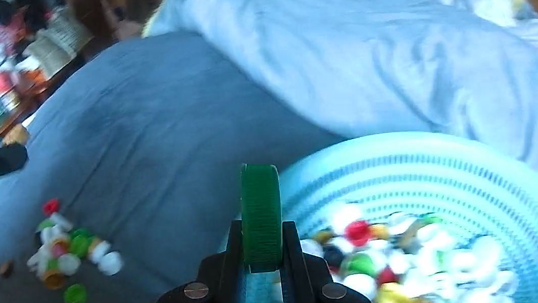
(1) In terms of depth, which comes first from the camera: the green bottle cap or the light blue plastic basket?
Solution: The green bottle cap.
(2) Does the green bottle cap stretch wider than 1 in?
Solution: No.
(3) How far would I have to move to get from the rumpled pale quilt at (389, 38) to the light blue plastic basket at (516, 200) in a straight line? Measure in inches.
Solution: Around 18 in.
